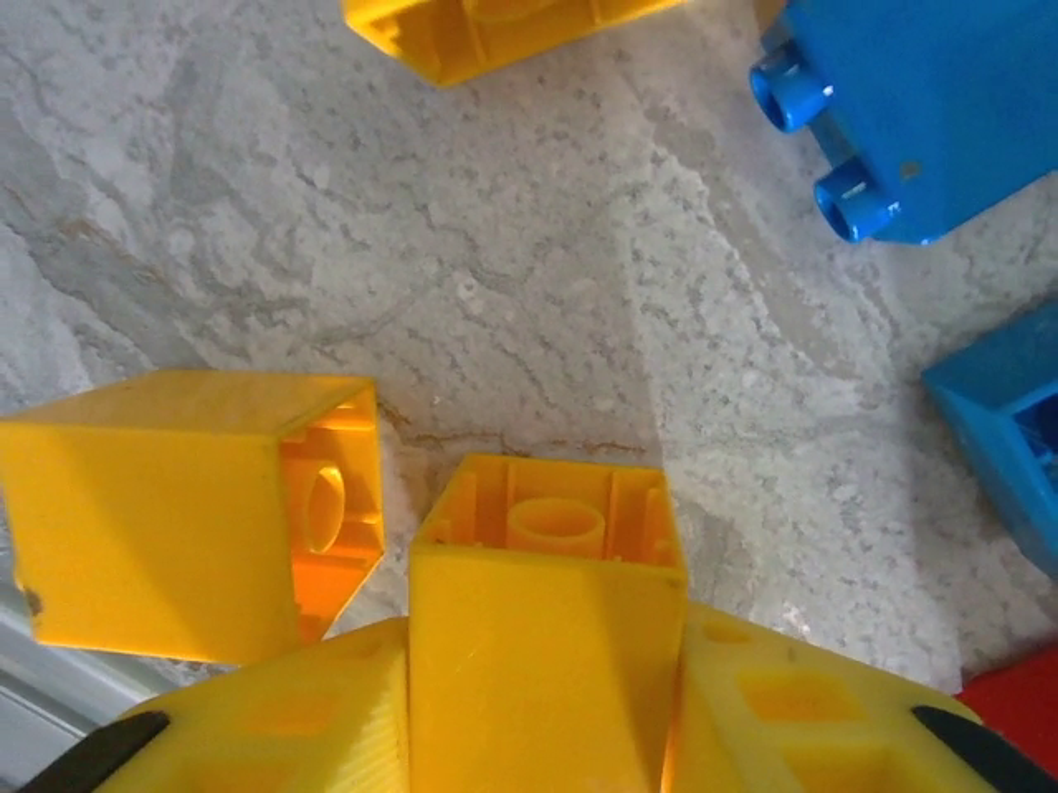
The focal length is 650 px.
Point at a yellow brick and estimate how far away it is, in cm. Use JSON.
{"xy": [546, 529], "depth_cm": 8.8}
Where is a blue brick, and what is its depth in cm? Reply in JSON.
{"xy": [943, 99], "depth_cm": 6.9}
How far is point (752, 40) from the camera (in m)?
0.084
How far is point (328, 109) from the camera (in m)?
0.094
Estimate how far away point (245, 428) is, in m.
0.079
